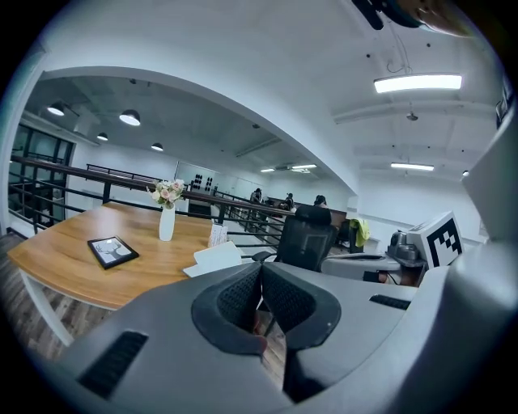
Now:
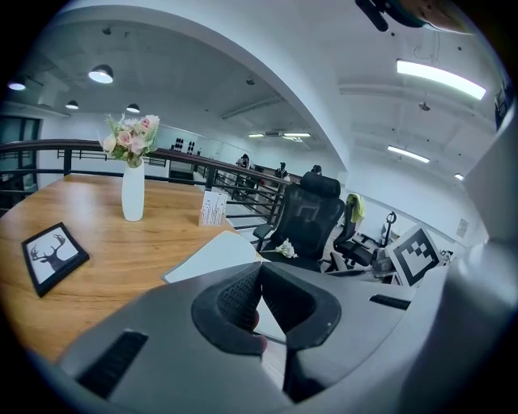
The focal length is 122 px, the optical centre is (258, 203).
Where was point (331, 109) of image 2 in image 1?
[329, 140]
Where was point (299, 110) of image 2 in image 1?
[298, 148]
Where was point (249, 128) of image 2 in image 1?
[260, 164]
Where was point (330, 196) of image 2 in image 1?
[324, 224]
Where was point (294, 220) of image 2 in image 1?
[291, 247]
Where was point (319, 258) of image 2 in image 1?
hidden
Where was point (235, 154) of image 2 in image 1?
[249, 188]
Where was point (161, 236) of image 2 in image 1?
[182, 251]
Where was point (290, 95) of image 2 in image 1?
[287, 137]
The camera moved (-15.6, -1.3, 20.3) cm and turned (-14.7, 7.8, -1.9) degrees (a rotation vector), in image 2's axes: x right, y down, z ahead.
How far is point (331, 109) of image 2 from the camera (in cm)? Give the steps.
In image 1: (329, 140)
Lens distortion: too large to triangulate
Estimated depth ≈ 199.7 cm
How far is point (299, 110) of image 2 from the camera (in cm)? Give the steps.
In image 1: (298, 148)
Lens distortion: too large to triangulate
Estimated depth ≈ 159.2 cm
